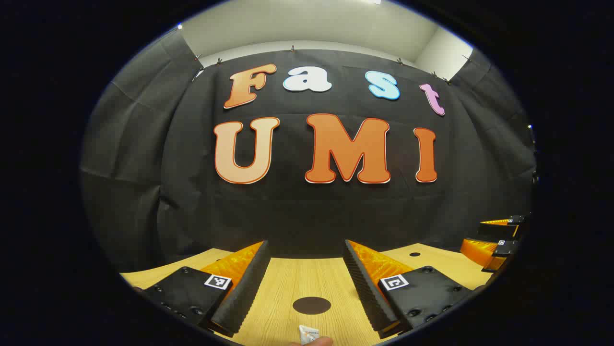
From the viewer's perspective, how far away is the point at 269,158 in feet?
1.851

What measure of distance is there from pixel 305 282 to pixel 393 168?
575 mm

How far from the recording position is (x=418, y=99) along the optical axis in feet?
1.844

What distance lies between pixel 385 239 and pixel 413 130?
22.67 inches

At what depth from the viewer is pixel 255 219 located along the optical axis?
1.833ft

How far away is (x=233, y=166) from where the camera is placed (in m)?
0.565

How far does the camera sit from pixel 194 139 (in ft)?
1.858

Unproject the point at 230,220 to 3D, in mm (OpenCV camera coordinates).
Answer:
(-323, 205, 558)

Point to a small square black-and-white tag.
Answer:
(218, 281)

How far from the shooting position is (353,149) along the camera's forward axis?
1.846ft

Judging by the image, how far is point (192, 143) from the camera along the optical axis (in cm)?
56.4

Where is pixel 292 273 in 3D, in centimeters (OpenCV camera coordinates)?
(-4.8, 35.8, 41.3)

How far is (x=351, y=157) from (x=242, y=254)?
53.0 cm

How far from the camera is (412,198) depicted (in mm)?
564

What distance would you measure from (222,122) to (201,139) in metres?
0.138
